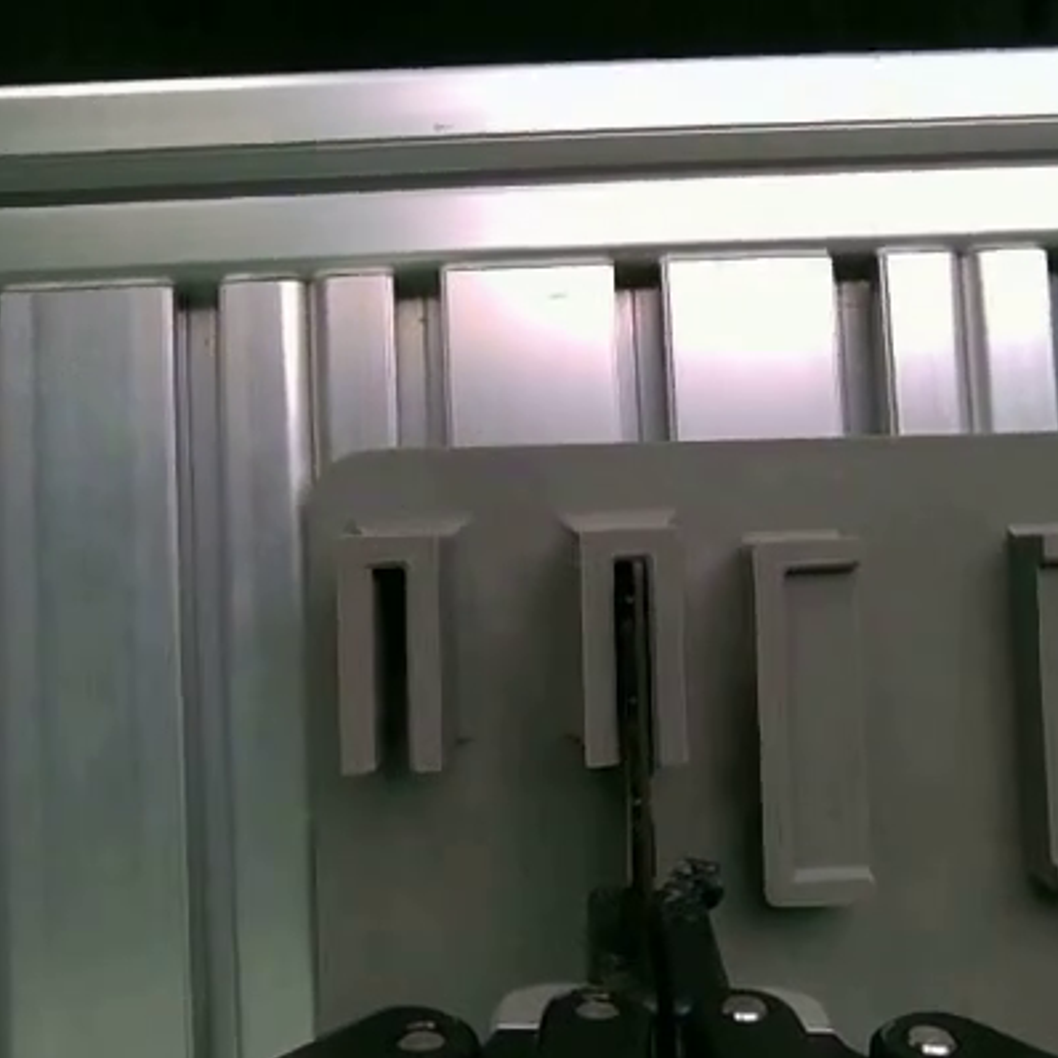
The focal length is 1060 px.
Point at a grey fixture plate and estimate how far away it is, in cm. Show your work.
Location: (952, 766)
Endpoints: (865, 439), (865, 1032)
Size in pixels = 1032 − 439 = 593 px
Actual size ≈ 10.0 cm
Distance from the camera = focal length × actual size ÷ size in pixels = 1060 × 10.0 ÷ 593 = 17.9 cm
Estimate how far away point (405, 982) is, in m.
0.175
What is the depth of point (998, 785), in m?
0.177
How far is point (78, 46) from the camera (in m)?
0.988
